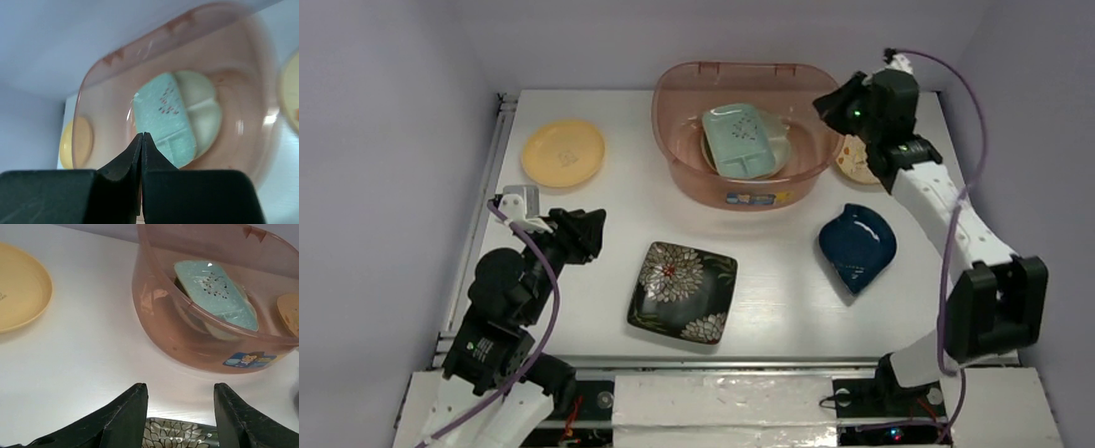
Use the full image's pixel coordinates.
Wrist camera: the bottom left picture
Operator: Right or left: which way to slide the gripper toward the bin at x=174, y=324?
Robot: The bin at x=174, y=324? left.
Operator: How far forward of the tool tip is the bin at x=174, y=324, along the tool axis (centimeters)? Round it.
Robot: 25 centimeters in the pointing direction.
